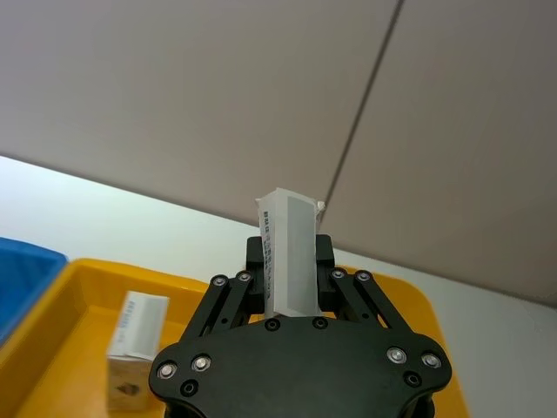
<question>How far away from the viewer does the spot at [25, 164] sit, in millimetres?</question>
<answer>The distance from the camera to the spot at [25, 164] is 539 millimetres.</answer>
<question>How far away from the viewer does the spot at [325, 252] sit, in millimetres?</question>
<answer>The distance from the camera to the spot at [325, 252] is 160 millimetres.</answer>
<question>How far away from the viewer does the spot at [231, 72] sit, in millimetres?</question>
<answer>The distance from the camera to the spot at [231, 72] is 416 millimetres.</answer>
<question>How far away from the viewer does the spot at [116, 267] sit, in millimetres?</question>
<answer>The distance from the camera to the spot at [116, 267] is 351 millimetres.</answer>
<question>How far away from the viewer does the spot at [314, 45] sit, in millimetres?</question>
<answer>The distance from the camera to the spot at [314, 45] is 376 millimetres.</answer>
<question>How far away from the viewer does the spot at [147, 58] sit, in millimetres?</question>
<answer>The distance from the camera to the spot at [147, 58] is 428 millimetres.</answer>
